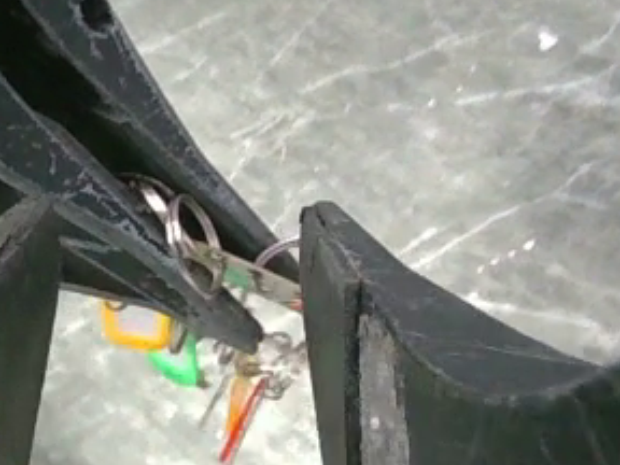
- the spot at pixel column 29, row 138 distance from lens: 16.9 cm.
- the spot at pixel column 565, row 177 camera distance: 51.7 cm.
- sensor-to-spot at pixel column 470, row 283 distance: 50.9 cm.
- est. distance the spot at pixel column 360, row 216 to the spot at pixel column 470, row 283: 7.7 cm.
- the spot at pixel column 584, row 242 camera depth: 50.2 cm.
- the spot at pixel column 143, row 298 distance from viewpoint: 20.5 cm.
- the spot at pixel column 138, row 61 camera range: 18.5 cm.
